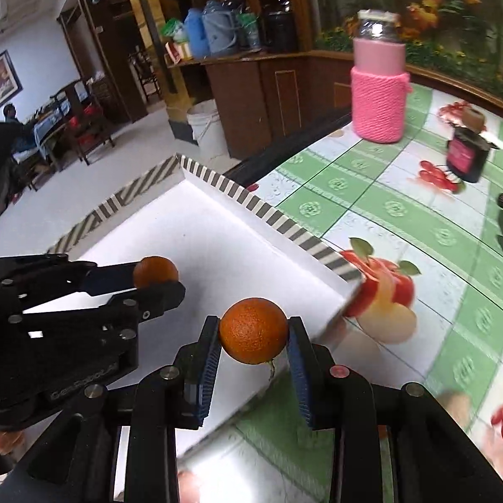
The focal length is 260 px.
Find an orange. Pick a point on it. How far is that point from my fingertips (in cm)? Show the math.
Where the fingertips would meet: pixel (253, 328), depth ≈ 12.9 cm
Orange: pixel (253, 327), depth ≈ 10.3 cm
Ahead = object depth - fingertip depth = 10.3 - 12.9 = -2.6 cm
Right of the fingertips ≈ -0.1 cm
Down from the fingertips ≈ -0.8 cm
Total distance = √(ahead² + right² + down²) = √((-2.6)² + (-0.1)² + (-0.8)²) = 2.7 cm
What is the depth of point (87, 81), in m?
2.638
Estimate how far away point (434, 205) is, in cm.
21.8
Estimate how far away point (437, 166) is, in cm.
25.7
